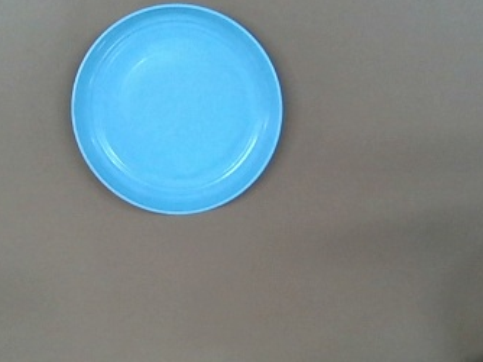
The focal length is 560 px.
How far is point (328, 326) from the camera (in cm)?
60.8
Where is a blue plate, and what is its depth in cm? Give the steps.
Pixel: (175, 100)
Edges: (73, 109), (281, 109)
Apparent size = 281 − 73 = 208 px
Actual size ≈ 20.0 cm
Distance from the camera = focal length × actual size ÷ apparent size = 560 × 20.0 ÷ 208 = 53.8 cm
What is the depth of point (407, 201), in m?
0.576
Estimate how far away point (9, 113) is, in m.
0.552
